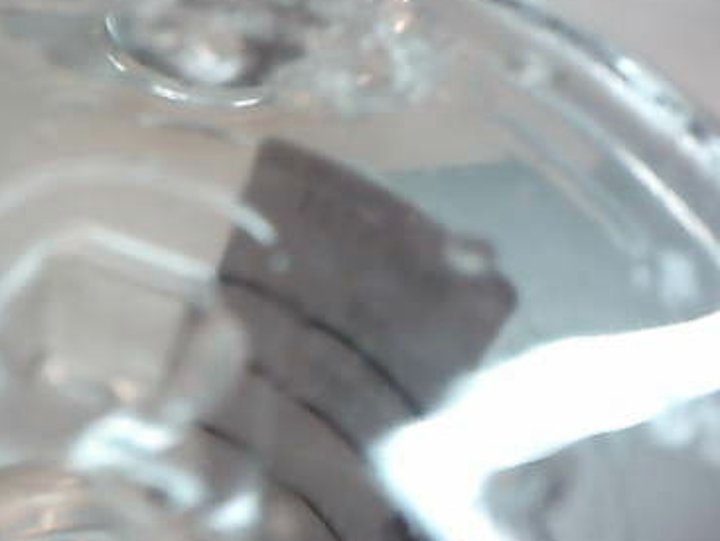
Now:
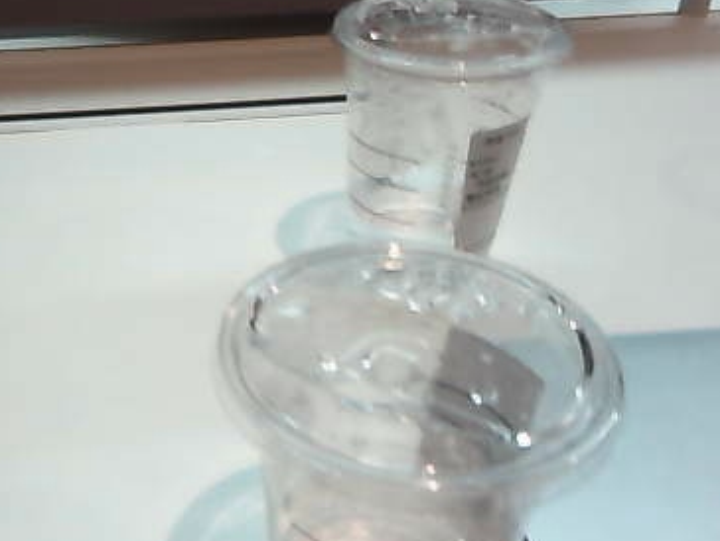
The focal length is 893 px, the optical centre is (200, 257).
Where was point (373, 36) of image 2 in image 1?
out of view
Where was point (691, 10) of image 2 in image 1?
out of view
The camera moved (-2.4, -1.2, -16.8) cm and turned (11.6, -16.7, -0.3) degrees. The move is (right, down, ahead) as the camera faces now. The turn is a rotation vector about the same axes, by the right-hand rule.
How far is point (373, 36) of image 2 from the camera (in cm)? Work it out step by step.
In image 1: out of view, so can't triangulate
Estimated depth ~ 35.9 cm
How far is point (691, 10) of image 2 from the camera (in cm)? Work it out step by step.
In image 1: out of view, so can't triangulate
Estimated depth ~ 75.7 cm
